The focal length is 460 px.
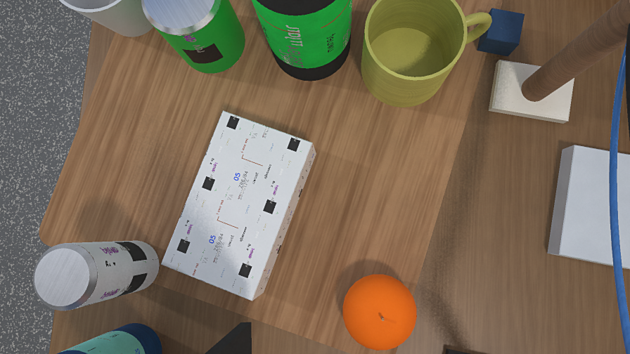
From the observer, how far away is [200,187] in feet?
1.45

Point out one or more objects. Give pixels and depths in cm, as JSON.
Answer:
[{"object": "can", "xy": [93, 272], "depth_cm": 36.7}, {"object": "mug", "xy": [414, 47], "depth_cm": 50.5}, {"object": "box", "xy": [240, 206], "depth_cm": 43.6}]

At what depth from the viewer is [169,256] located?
43.4 cm

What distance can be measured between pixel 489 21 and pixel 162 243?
15.74 inches

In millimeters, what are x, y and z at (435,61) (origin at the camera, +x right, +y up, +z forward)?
(130, 125, 502)

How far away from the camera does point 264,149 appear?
0.44 metres

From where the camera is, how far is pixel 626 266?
44.3cm

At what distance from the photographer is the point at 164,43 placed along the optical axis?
52.8 centimetres

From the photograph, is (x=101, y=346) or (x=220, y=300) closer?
(x=101, y=346)

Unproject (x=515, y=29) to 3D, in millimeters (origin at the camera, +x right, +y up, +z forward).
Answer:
(204, 150, 471)

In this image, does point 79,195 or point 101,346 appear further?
point 79,195

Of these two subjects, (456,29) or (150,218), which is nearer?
(456,29)

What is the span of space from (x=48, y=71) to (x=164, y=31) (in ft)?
3.20

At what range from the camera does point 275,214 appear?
0.43 metres

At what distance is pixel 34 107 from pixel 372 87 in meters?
1.06

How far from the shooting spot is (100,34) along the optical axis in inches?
21.04

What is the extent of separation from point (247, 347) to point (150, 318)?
0.659 ft

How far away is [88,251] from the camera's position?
1.220 ft
